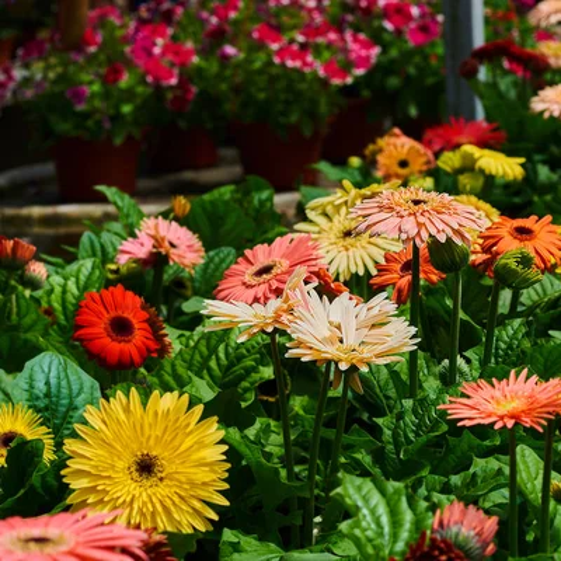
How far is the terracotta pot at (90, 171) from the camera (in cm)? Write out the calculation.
Opposite edges: (55, 168), (137, 168)
Real size ≈ 23.2 cm
Size in pixels = 137 - 55 = 82 px
Focal length ≈ 1880 px
Distance = focal length × real size / size in pixels = 1880 × 23.2 / 82 = 531.9 cm
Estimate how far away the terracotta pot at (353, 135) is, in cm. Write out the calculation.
Opposite edges: (322, 158), (374, 107)
Real size ≈ 23.4 cm
Size in pixels = √((374 - 322)² + (158 - 107)²) = 73 px
Distance = focal length × real size / size in pixels = 1880 × 23.4 / 73 = 602.6 cm
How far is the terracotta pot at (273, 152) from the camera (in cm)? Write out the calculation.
Opposite edges: (234, 134), (323, 134)
Real size ≈ 25.5 cm
Size in pixels = 323 - 234 = 89 px
Distance = focal length × real size / size in pixels = 1880 × 25.5 / 89 = 538.7 cm
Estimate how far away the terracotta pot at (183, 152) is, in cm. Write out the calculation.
Opposite edges: (148, 149), (216, 149)
Real size ≈ 21.6 cm
Size in pixels = 216 - 148 = 68 px
Distance = focal length × real size / size in pixels = 1880 × 21.6 / 68 = 597.2 cm
